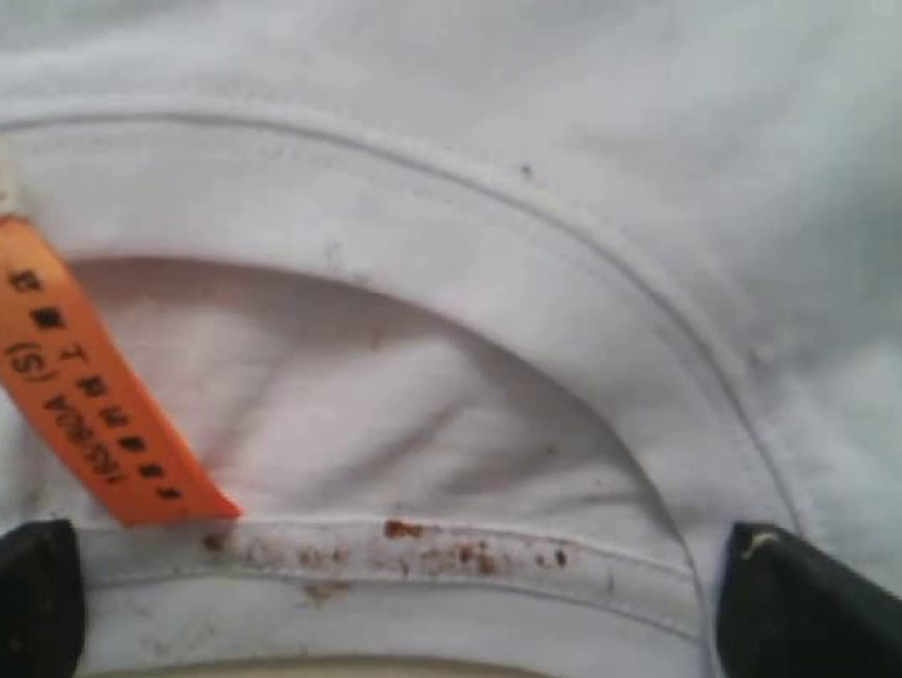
Are my finger tips less than 3 centimetres off from the orange tag at pixel (75, 375)? Return a boolean.
False

Quick one: depth of the collar at pixel (418, 575)? Answer in a sentence.
The collar at pixel (418, 575) sits about 12.4 centimetres away.

